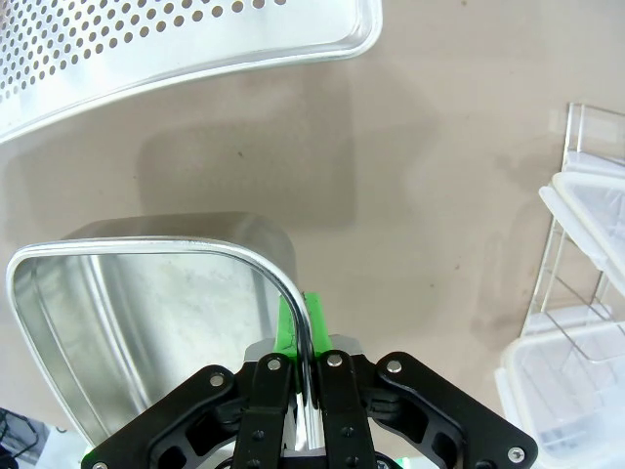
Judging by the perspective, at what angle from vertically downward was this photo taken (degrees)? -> 23
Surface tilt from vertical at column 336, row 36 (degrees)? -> 89
